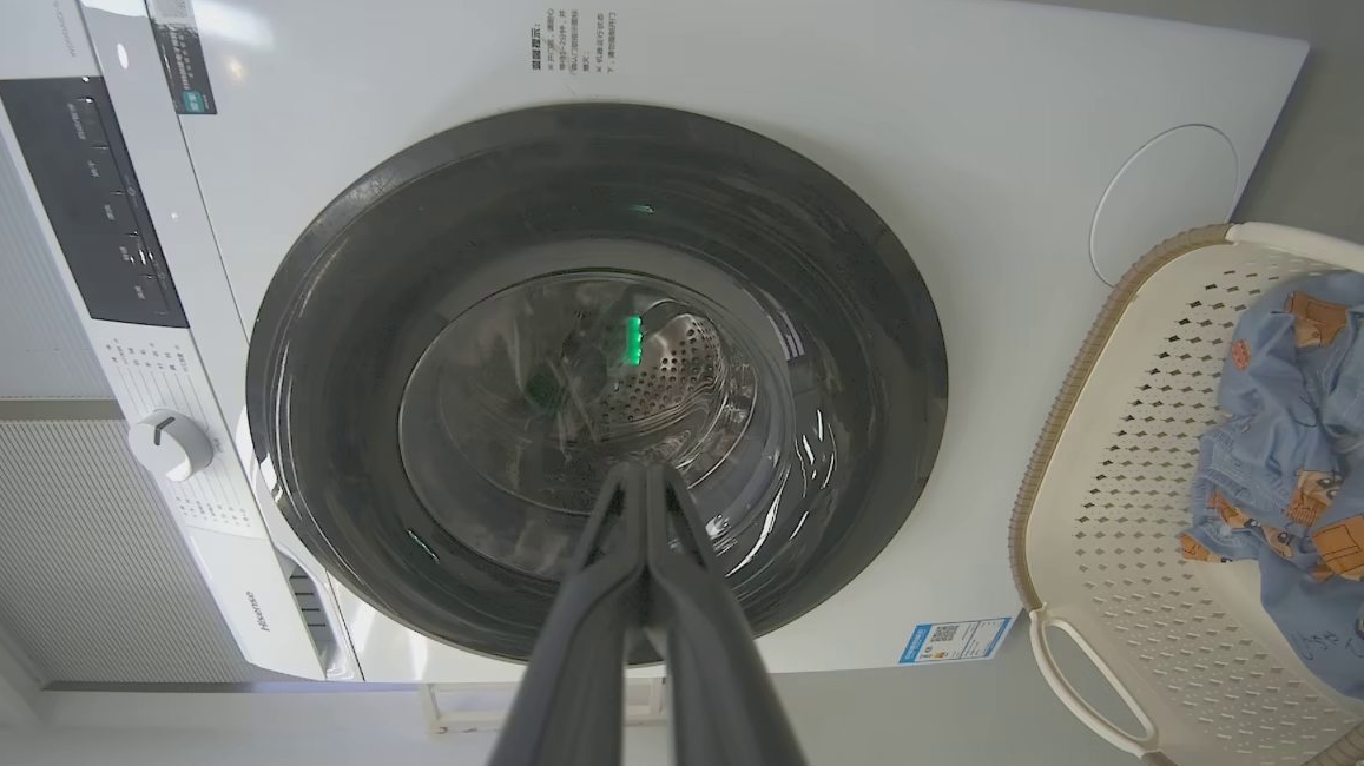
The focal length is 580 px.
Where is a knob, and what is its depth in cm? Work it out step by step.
Position in the image: (172, 444)
Endpoints: (144, 418), (197, 472)
Size in the image = √((197 - 144)² + (472 - 418)²) = 76 px
True size ≈ 5.0 cm
Depth = focal length · true size / size in the image = 580 · 5.0 / 76 = 38.2 cm
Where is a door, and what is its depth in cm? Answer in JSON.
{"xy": [593, 381], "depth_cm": 45.1}
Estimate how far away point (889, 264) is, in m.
0.316
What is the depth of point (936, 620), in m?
0.549
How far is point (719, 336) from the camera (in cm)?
42.1
